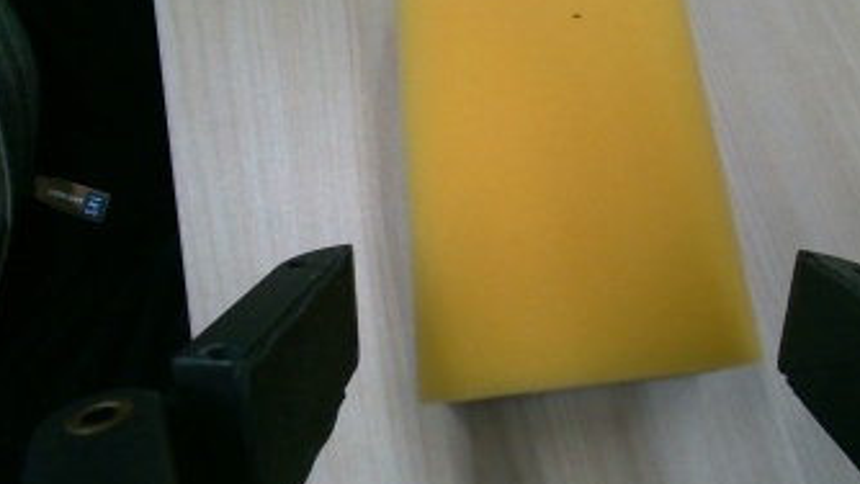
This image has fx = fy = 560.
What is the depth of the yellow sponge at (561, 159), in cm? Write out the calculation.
True size ≈ 6.8 cm
Edges: (407, 171), (715, 148)
Apparent size = √((715 - 407)² + (171 - 148)²) = 309 px
Distance from the camera = focal length × true size / apparent size = 560 × 6.8 / 309 = 12.3 cm
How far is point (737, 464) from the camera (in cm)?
13.7
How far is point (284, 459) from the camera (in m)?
0.069
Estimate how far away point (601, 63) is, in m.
0.128
